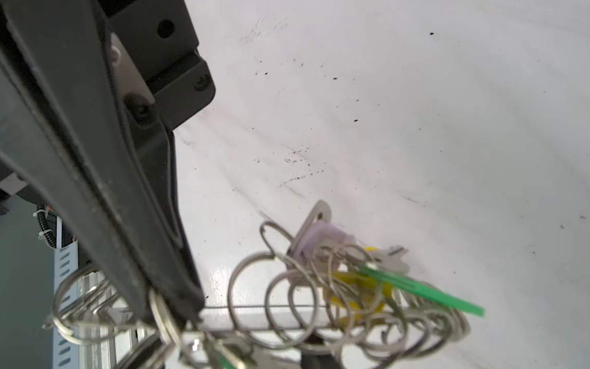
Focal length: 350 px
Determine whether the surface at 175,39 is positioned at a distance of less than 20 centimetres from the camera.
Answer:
yep
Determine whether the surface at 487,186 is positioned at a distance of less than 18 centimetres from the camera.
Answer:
nope
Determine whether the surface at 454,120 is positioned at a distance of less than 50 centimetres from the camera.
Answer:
yep
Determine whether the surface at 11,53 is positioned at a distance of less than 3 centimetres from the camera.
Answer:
nope
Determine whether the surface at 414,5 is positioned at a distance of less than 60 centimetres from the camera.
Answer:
yep
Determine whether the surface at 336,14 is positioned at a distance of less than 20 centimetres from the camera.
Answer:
nope
